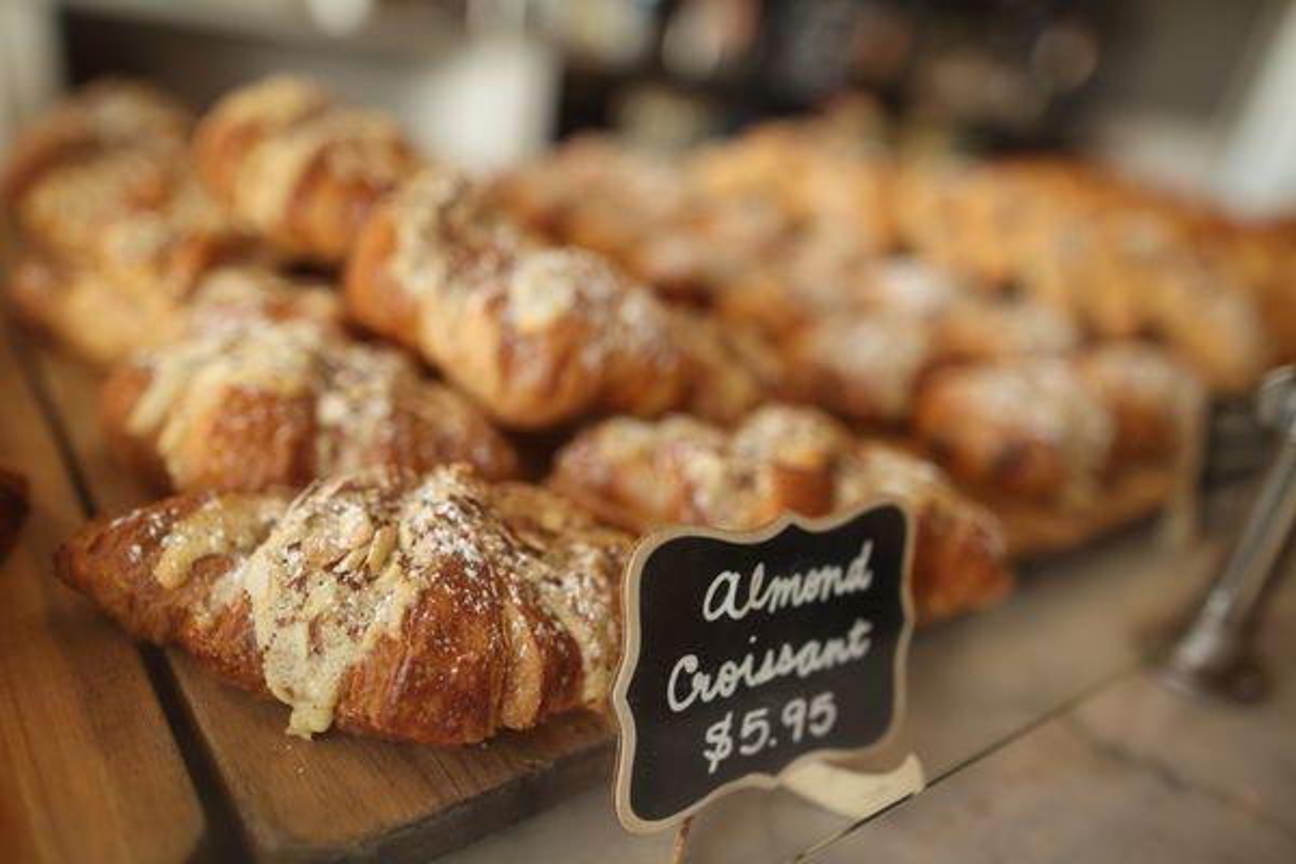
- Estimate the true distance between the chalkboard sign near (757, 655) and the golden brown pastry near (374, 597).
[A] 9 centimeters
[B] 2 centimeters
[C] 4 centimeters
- A
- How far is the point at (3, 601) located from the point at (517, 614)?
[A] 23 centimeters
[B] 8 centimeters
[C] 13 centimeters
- C
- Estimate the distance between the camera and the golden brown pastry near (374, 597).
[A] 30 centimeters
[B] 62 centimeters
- A
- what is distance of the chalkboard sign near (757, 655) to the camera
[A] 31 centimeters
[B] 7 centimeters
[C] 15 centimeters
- A
